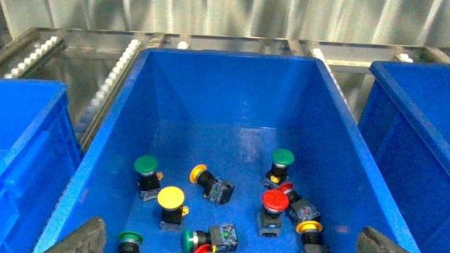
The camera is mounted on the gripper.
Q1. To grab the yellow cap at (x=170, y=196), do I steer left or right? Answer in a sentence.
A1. To center on the yellow cap at (x=170, y=196), the arm must translate left.

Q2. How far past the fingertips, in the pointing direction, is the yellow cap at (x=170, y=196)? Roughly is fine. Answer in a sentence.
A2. In the pointing direction, the distance still to close between the jaws and the yellow cap at (x=170, y=196) is 29cm.

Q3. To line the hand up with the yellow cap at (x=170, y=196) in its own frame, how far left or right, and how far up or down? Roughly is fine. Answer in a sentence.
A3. To line the gripper up with the yellow cap at (x=170, y=196) in its own frame, it should move 5cm to the left and 20cm down.

